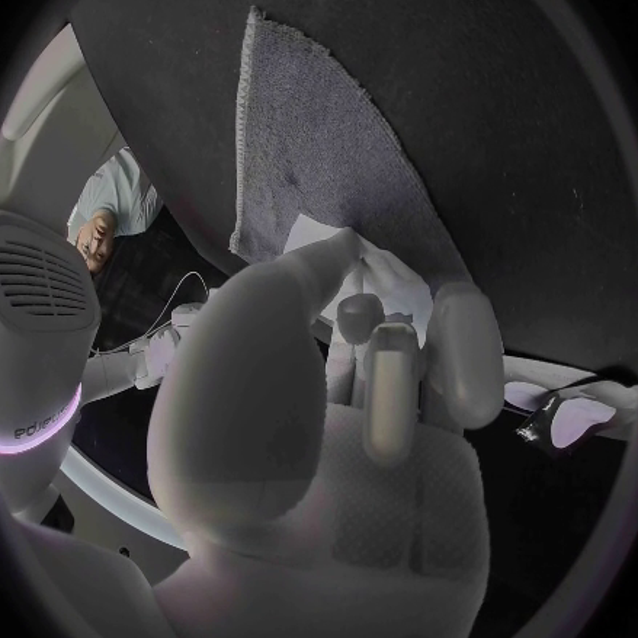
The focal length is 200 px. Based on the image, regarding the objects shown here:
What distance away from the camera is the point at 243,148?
9.6cm

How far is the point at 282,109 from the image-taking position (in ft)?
0.217

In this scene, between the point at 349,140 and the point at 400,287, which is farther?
the point at 400,287

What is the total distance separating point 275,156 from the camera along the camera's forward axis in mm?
93

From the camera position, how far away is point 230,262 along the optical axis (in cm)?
41.8

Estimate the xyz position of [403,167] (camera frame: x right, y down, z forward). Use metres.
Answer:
(0.035, -0.049, 0.067)

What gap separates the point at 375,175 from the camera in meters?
0.076

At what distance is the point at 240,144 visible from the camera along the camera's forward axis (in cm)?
9.3

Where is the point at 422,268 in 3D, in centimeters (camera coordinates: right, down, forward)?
(6.2, -2.4, 10.7)

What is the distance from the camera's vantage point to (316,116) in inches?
2.54

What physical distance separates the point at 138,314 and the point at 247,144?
1.427 m

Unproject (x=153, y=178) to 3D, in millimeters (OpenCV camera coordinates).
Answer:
(-240, -164, 193)

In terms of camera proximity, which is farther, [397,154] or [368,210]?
[368,210]

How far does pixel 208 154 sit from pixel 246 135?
0.056 metres

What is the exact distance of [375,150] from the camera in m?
0.066

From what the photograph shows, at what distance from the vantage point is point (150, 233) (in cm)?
89.2

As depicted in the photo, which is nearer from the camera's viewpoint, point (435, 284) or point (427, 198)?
point (427, 198)

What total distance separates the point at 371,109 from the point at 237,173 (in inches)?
4.15

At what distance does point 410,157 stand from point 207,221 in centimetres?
28.9

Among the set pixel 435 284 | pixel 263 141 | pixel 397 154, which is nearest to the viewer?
pixel 397 154

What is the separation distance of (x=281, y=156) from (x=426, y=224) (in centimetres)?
8.0

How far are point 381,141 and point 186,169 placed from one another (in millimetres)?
187

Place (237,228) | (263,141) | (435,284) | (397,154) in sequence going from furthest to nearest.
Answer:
1. (237,228)
2. (435,284)
3. (263,141)
4. (397,154)
